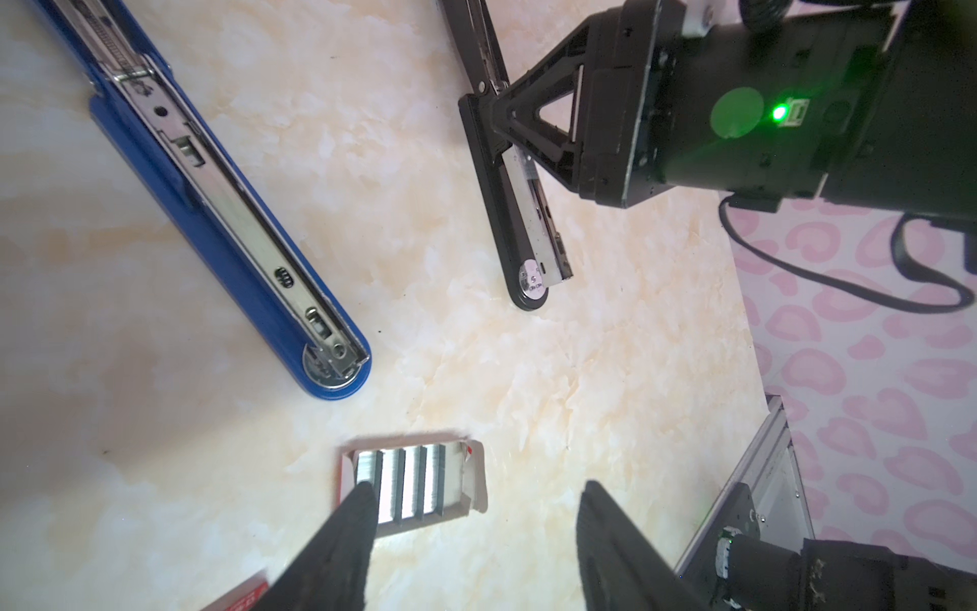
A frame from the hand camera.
Operator: If the staples at pixel (402,486) started tipping sideways toward the blue stapler at pixel (238,227), which side of the staples at pixel (402,486), right or left as the camera sees it, would need a brace?
A) right B) left
Robot: B
Operator: Suppose the right side of the image were blacked out. Would the blue stapler at pixel (238,227) be hidden?
A) no B) yes
Robot: A
